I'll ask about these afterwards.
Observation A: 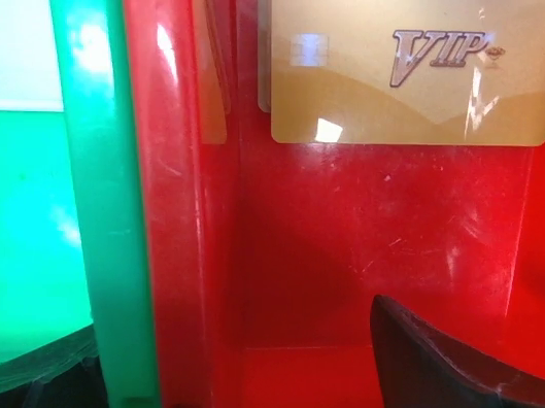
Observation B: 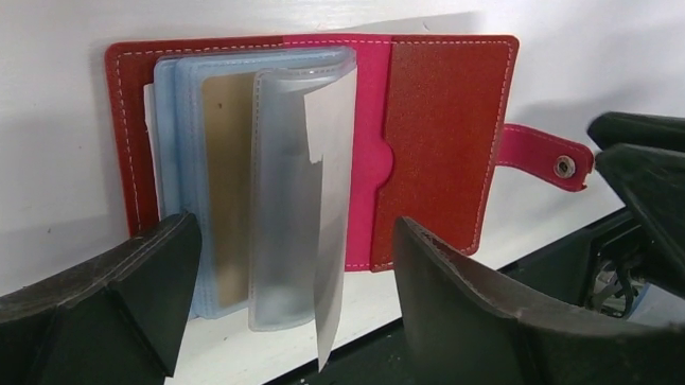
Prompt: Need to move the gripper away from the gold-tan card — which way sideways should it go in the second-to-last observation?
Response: left

